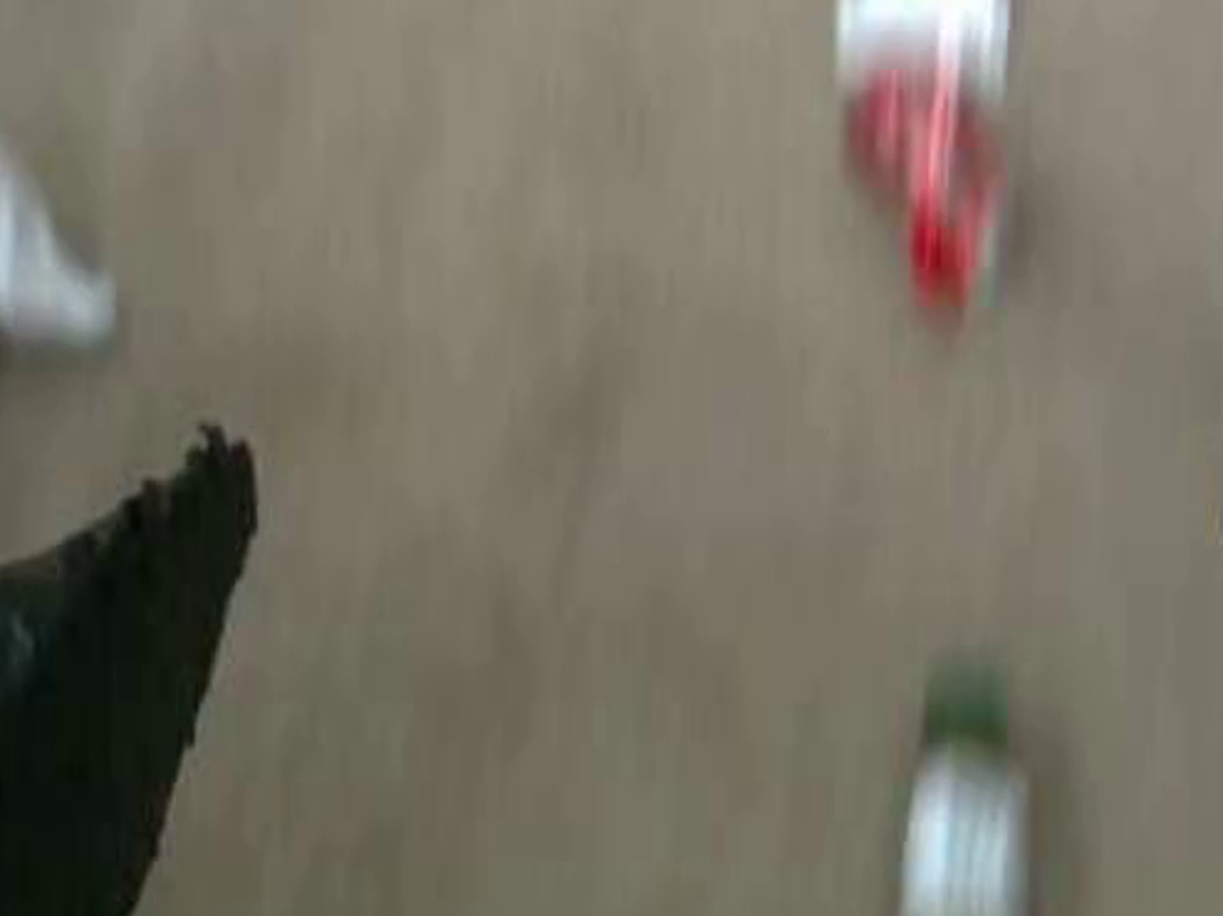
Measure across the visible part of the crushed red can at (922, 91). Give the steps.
Real span ≈ 9.4 cm
Edges: (840, 91), (1003, 91)
Span in pixels = 1003 - 840 = 163 px
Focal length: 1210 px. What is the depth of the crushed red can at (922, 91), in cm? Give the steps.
Distance = focal length * real span / span in pixels = 1210 * 9.4 / 163 = 69.8 cm
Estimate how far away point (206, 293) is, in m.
0.891
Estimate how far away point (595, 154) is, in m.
0.806
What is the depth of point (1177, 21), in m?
0.685
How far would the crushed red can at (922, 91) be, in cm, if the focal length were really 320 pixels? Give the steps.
Distance = focal length * real span / span in pixels = 320 * 9.4 / 163 = 18.5 cm
